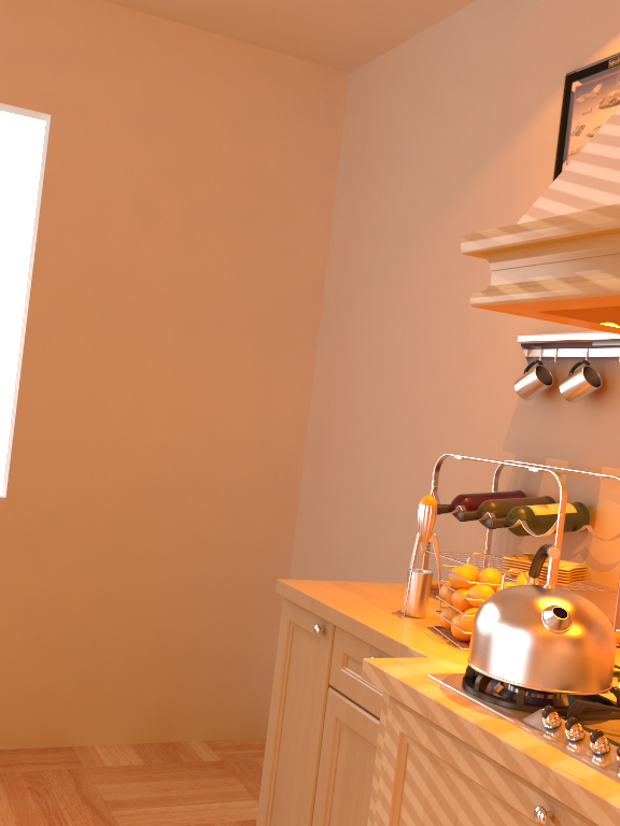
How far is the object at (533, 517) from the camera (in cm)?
229.5
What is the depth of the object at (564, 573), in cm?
224.2
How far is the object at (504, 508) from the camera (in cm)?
240.0
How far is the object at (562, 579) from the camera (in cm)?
224.2
